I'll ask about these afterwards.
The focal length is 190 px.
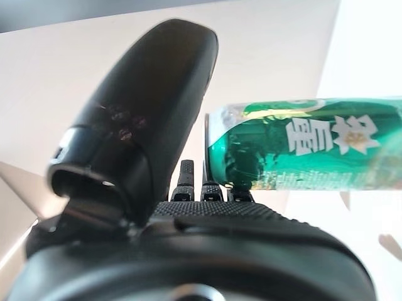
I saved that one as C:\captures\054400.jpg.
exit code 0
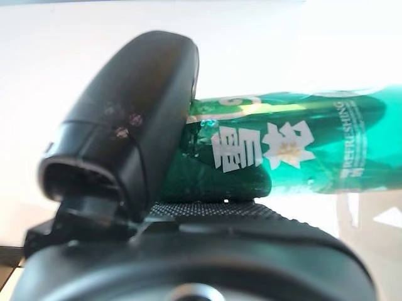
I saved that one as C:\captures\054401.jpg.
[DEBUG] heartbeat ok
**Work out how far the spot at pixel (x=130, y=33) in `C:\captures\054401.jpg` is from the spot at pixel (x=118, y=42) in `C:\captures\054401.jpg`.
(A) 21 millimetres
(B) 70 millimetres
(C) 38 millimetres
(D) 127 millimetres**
(A) 21 millimetres

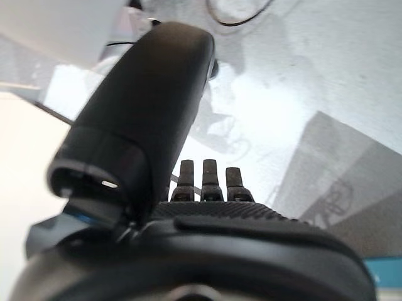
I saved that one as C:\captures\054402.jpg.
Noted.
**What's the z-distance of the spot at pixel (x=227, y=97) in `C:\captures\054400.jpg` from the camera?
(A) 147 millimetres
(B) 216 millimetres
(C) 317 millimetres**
(C) 317 millimetres

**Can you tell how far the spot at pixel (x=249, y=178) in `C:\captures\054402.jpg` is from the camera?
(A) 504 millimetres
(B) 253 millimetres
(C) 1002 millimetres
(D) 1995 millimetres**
(A) 504 millimetres

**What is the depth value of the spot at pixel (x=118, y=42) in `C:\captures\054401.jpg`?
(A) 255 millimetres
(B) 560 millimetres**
(A) 255 millimetres

